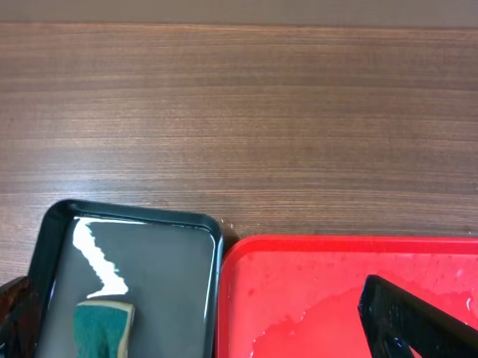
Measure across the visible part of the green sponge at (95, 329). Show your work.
Physical span ~ 5.2 cm
Edge pixels: (74, 329), (128, 329)
Span in the image = 128 - 74 = 54 px
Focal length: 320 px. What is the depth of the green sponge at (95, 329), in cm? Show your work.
Depth = focal length * physical span / span in the image = 320 * 5.2 / 54 = 30.8 cm
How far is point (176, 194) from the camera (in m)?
0.372
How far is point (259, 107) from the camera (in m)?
0.401
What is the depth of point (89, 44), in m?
0.455
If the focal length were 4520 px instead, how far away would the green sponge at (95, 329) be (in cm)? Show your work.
Depth = focal length * physical span / span in the image = 4520 * 5.2 / 54 = 435.3 cm
